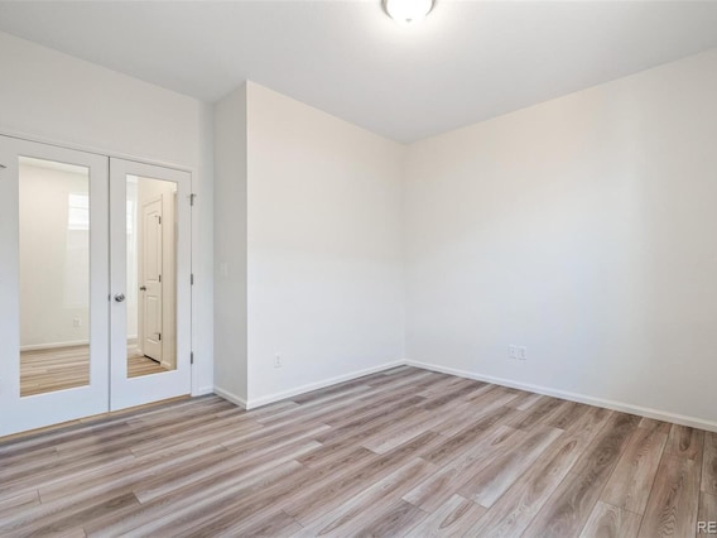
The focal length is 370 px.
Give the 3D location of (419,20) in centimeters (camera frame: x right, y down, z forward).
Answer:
(42, -169, 247)

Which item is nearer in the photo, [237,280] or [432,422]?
[432,422]

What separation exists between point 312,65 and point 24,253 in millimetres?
2633

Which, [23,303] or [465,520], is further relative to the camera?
[23,303]

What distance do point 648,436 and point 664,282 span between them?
120cm

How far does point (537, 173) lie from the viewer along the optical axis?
142 inches

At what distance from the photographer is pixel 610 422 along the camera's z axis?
284 cm

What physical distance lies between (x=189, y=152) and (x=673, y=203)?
430cm

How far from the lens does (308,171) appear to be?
382cm

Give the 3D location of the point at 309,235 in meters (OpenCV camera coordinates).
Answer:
(-0.50, -0.35, 3.84)

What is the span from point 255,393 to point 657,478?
2968 millimetres

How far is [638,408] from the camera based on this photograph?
2.97 meters

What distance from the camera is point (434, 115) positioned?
396cm

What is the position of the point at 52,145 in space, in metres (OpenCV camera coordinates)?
(-2.36, -0.95, 2.93)

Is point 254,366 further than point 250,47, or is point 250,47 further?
point 254,366

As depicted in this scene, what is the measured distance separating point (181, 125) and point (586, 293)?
13.6 feet

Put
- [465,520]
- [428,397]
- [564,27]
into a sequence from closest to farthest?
1. [465,520]
2. [564,27]
3. [428,397]

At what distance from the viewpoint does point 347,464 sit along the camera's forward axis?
7.57 feet

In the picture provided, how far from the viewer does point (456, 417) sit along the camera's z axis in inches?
119

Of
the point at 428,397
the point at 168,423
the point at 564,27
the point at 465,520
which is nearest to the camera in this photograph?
the point at 465,520

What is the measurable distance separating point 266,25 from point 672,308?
3.75 meters

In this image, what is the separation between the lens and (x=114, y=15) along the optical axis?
2528 millimetres

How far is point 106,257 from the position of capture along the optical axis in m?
3.19
